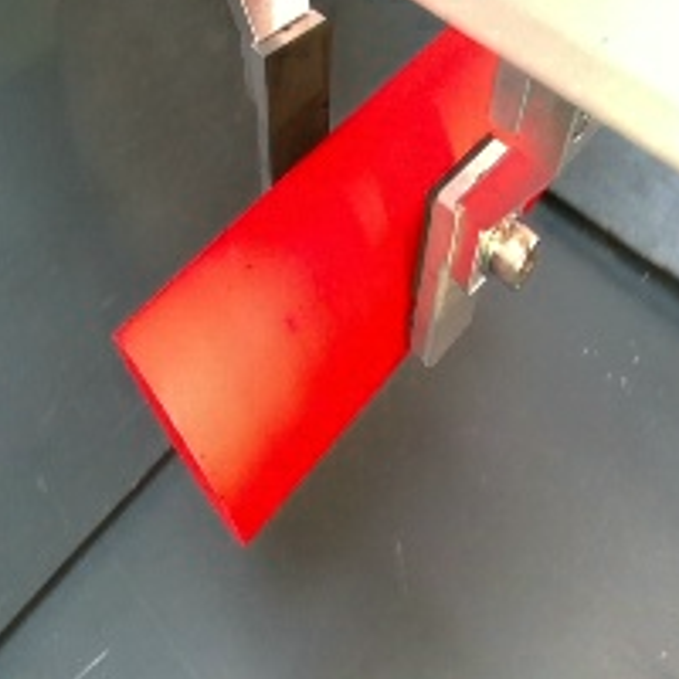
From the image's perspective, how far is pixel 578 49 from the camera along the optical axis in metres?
0.066

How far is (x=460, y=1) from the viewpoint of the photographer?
0.077 m

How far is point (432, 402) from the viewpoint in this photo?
241 mm

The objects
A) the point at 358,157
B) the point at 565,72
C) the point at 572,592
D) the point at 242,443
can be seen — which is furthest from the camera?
the point at 572,592

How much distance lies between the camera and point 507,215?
120 mm

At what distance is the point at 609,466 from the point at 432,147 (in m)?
0.146

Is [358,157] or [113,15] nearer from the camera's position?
[358,157]

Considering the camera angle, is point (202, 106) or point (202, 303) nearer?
point (202, 303)

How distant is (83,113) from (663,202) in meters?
0.269

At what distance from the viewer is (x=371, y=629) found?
0.642ft

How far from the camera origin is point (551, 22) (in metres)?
0.067

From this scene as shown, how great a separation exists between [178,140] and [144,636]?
0.145m

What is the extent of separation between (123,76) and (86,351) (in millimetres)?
80

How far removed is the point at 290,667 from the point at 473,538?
81 mm

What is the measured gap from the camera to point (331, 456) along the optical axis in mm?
227

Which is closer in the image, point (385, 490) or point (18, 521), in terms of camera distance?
point (18, 521)

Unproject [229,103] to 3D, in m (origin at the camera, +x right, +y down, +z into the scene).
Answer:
(-0.047, -0.076, 0.228)

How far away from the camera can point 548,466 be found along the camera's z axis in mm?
229

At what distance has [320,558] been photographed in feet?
0.678

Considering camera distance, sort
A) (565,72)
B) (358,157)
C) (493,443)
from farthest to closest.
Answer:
(493,443) > (358,157) > (565,72)

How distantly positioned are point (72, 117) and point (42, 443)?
0.294ft

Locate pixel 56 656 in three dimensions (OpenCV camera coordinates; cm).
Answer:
(-10.3, 8.6, 18.6)

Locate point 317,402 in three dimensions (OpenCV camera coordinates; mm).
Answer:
(-6, 12, 134)
